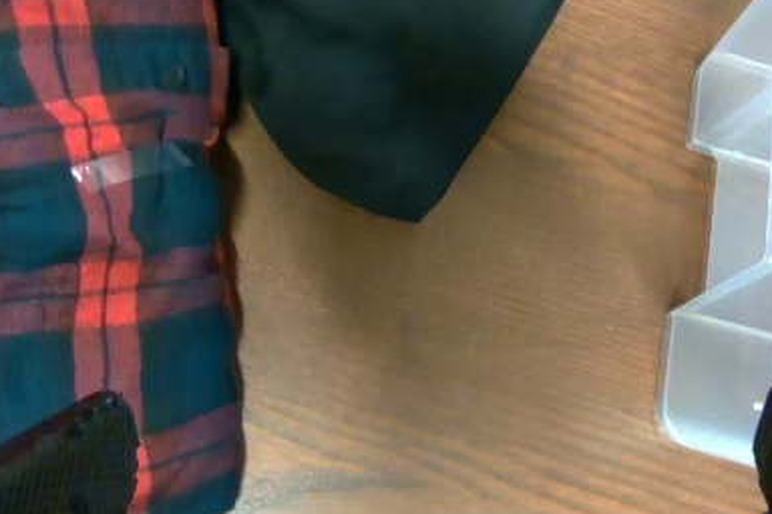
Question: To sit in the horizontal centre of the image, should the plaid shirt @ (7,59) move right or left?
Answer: Right.

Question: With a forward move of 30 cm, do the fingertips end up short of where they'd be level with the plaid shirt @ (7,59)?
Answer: No.

